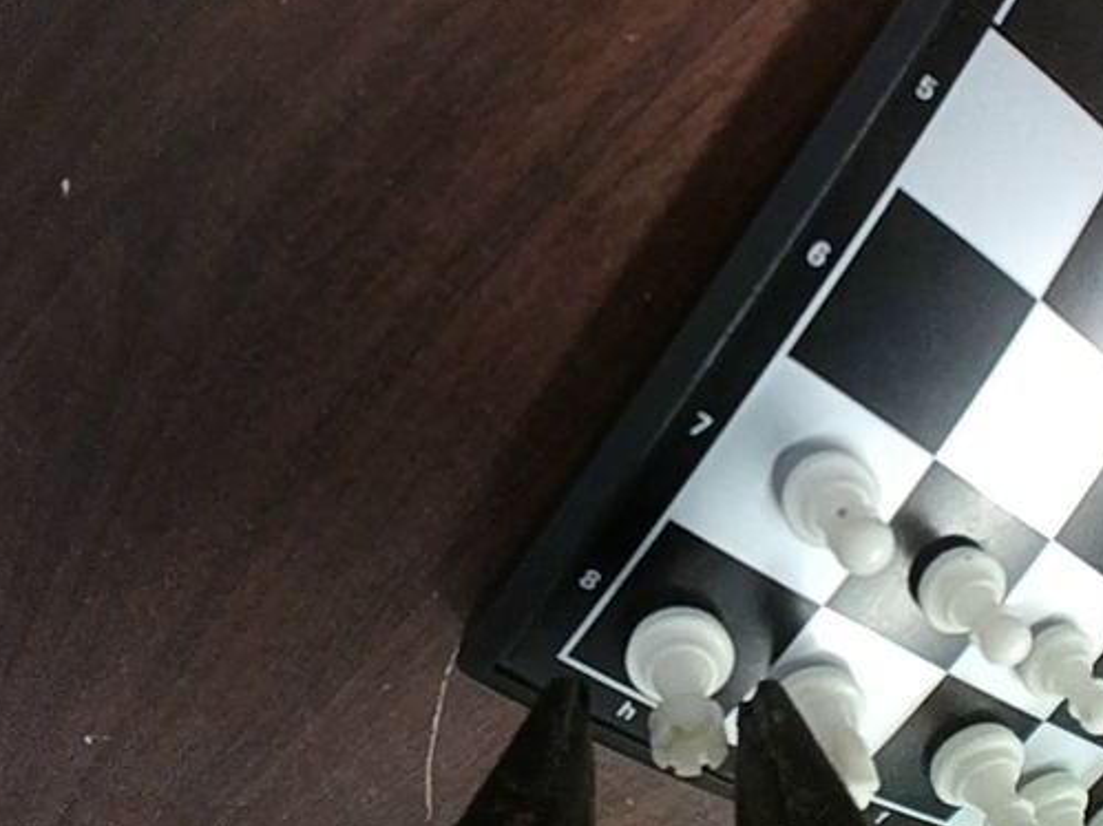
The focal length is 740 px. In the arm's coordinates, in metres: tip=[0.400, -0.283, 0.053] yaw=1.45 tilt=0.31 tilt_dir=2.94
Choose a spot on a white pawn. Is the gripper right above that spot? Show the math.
White pawn: at (830, 495)
Going straight down, the gripper lands at: (664, 712)
Offset right in the picture ~ 0.025 m
Offset up in the picture ~ 0.026 m
Picture right, in the arm's axes = (cos(yaw), sin(yaw)) = (cos(1.45), sin(1.45)) = (0.121, 0.993)
Picture up, in the arm's axes = (-sin(yaw), cos(yaw)) = (-0.993, 0.121)
Move = offset right * picture right + offset up * picture up = 0.025 * (0.121, 0.993) + 0.026 * (-0.993, 0.121) = (-0.023, 0.028) m
New position = tip + move = (0.400, -0.283) + (-0.023, 0.028) = (0.377, -0.255) m
Length of the move = sqrt((-0.023)**2 + 0.028**2) = 0.036 m
Lined up (within 0.02 m)? 0.036 >= 0.02, so no
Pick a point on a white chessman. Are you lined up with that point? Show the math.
White chessman: at (962, 584)
Going straight down, the gripper lands at: (664, 712)
Offset right in the picture ~ 0.050 m
Offset up in the picture ~ 0.009 m
Picture right, in the arm's axes = (cos(yaw), sin(yaw)) = (cos(1.45), sin(1.45)) = (0.121, 0.993)
Picture up, in the arm's axes = (-sin(yaw), cos(yaw)) = (-0.993, 0.121)
Move = offset right * picture right + offset up * picture up = 0.050 * (0.121, 0.993) + 0.009 * (-0.993, 0.121) = (-0.003, 0.051) m
New position = tip + move = (0.400, -0.283) + (-0.003, 0.051) = (0.397, -0.232) m
Length of the move = sqrt((-0.003)**2 + 0.051**2) = 0.051 m
Lined up (within 0.02 m)? 0.051 >= 0.02, so no
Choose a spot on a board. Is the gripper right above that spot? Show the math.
Board: at (1037, 283)
Going straight down, the gripper lands at: (664, 712)
Offset right in the picture ~ 0.062 m
Offset up in the picture ~ 0.058 m
Picture right, in the arm's axes = (cos(yaw), sin(yaw)) = (cos(1.45), sin(1.45)) = (0.121, 0.993)
Picture up, in the arm's axes = (-sin(yaw), cos(yaw)) = (-0.993, 0.121)
Move = offset right * picture right + offset up * picture up = 0.062 * (0.121, 0.993) + 0.058 * (-0.993, 0.121) = (-0.050, 0.069) m
New position = tip + move = (0.400, -0.283) + (-0.050, 0.069) = (0.350, -0.214) m
Length of the move = sqrt((-0.050)**2 + 0.069**2) = 0.085 m
Lined up (within 0.02 m)? 0.085 >= 0.02, so no
